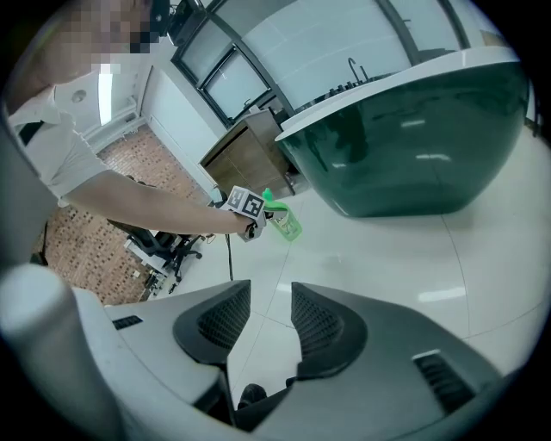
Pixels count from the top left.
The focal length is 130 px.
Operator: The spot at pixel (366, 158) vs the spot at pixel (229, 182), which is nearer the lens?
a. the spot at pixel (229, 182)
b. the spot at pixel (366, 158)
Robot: b
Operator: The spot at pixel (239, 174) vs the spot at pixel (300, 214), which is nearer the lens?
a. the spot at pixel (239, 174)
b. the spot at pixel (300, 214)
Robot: b
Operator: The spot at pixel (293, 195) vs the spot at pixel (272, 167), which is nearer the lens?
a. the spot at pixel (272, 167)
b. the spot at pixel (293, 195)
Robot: a
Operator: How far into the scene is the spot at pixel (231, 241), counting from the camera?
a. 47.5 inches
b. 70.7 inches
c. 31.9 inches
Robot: a
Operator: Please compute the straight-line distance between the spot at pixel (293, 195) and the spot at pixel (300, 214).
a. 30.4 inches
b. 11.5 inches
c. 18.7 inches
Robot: b
